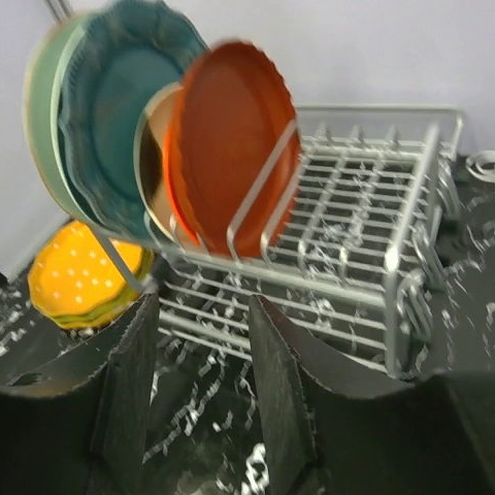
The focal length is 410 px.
Question: Sorting detections by x descending, would the teal plate seen at (137, 46) come before or after an object sitting exactly at the image centre?
Answer: after

Question: Looking at a transparency of this image from the side where it reads correctly, is the teal plate seen at (137, 46) to the right or left?
Answer: left

